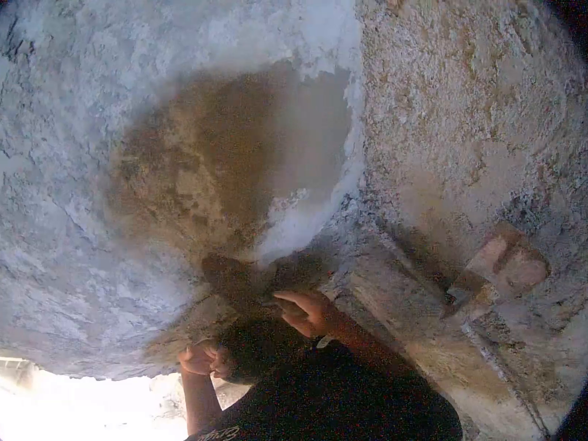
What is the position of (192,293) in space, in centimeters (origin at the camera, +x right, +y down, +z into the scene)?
(-17.6, 12.8, 35.5)

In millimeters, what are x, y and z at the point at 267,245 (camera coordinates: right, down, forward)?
(-52, 50, 449)

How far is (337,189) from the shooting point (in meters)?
0.487

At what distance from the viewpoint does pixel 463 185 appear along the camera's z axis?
285mm

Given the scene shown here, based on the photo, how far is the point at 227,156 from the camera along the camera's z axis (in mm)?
245

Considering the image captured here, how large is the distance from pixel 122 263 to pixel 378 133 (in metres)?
0.444

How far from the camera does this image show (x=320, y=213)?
1.740ft

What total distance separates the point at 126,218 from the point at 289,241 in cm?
35.7

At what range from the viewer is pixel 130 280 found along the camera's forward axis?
0.234 m

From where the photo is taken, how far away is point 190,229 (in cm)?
27.3

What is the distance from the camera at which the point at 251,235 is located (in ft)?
1.241

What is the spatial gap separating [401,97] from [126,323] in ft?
1.833

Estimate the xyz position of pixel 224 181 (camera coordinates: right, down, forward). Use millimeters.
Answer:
(-84, -48, 265)

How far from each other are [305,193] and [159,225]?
0.254 metres

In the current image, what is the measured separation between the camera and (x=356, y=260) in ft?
3.156

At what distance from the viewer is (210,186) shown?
25.5 centimetres
